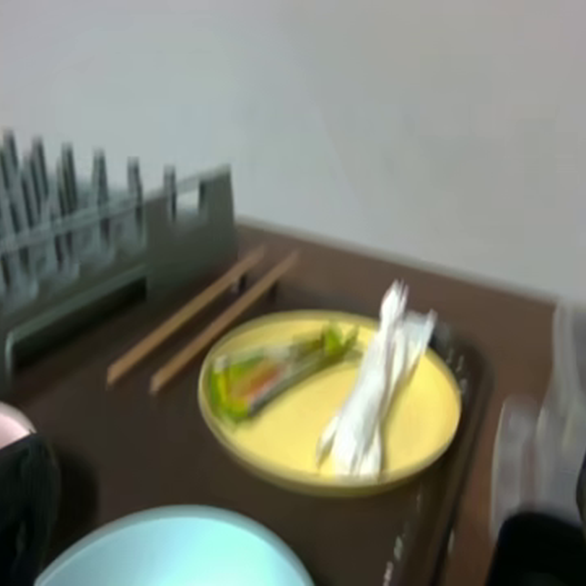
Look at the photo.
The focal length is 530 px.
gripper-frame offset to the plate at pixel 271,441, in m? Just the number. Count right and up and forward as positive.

-0.027, -0.162, 0.201

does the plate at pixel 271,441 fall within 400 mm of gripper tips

Yes.

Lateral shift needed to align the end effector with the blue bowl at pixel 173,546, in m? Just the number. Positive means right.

-0.063

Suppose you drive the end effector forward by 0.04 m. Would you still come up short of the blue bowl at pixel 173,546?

Yes.

